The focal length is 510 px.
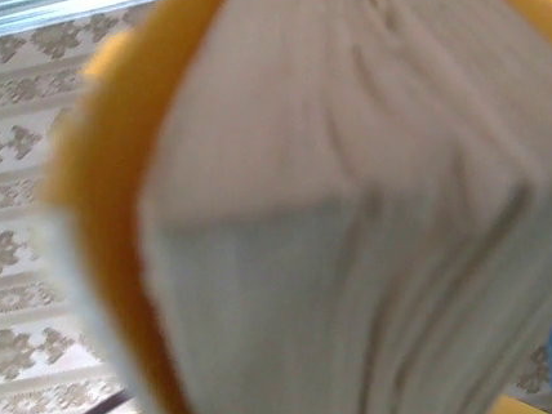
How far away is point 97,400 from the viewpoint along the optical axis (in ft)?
2.309

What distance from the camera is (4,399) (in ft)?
2.370

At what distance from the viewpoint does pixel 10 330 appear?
28.49 inches

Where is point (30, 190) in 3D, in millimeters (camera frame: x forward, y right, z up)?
(724, -336, 24)

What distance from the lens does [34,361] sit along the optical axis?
71.8 centimetres

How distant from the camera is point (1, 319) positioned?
0.726m

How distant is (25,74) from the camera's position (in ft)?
2.389

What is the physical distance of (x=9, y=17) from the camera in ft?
2.338

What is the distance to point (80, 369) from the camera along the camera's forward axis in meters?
0.708

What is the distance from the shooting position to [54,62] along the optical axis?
722 mm
